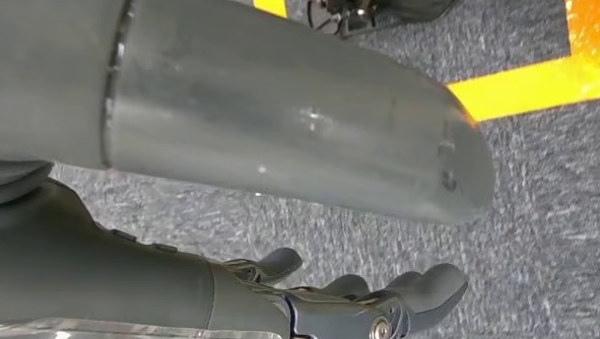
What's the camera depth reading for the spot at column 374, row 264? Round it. 68 cm
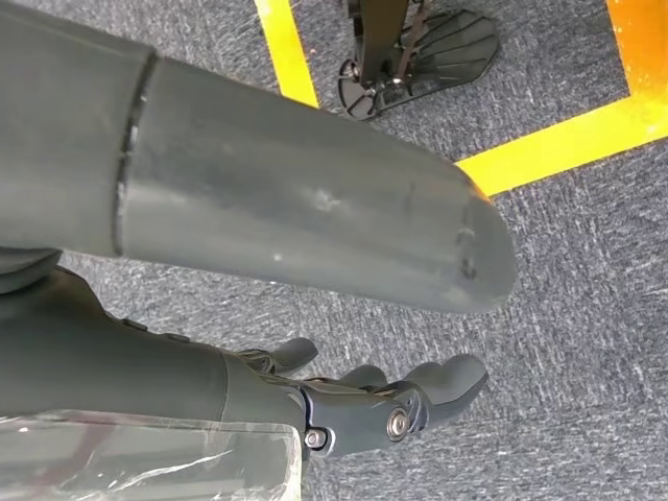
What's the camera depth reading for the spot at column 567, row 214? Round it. 55 cm
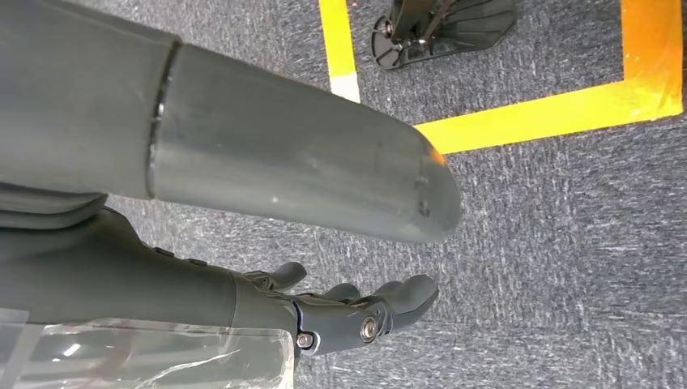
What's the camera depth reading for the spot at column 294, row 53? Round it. 73 cm
